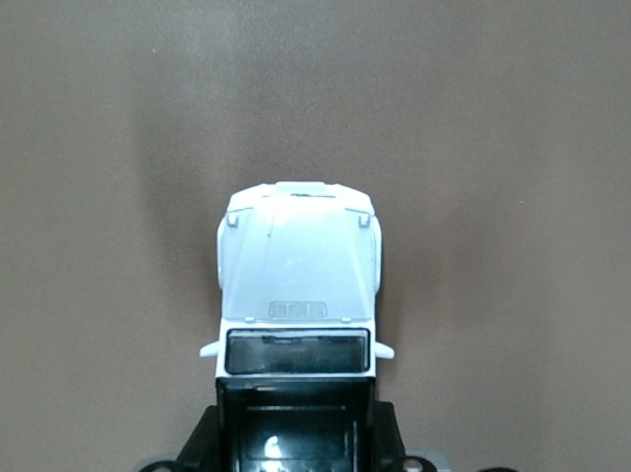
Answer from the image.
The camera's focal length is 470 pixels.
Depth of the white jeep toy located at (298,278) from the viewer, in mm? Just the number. 137
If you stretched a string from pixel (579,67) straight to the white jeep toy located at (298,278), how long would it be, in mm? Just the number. 119
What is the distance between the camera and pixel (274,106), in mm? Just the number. 157
